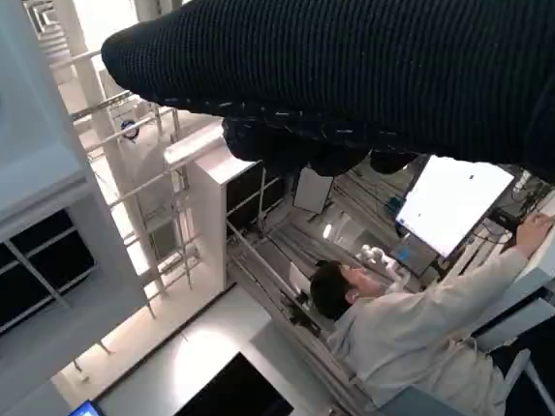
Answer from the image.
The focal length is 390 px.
- For this image, determine the depth of the surface at (x=427, y=381).
- ~42.7 inches
- How far does the seated person @ (x=413, y=329) sit from the glove @ (x=363, y=70)?
- ~43.6 inches
- For this image, determine the depth of the glove @ (x=363, y=70).
- ~2.5 inches
- Estimate the camera's range to the surface at (x=372, y=53).
- ~2.4 inches
- Say the depth of the seated person @ (x=413, y=329).
- ~41.3 inches
- Estimate the true distance between the surface at (x=260, y=4) and the surface at (x=372, y=53).
- ~0.9 inches
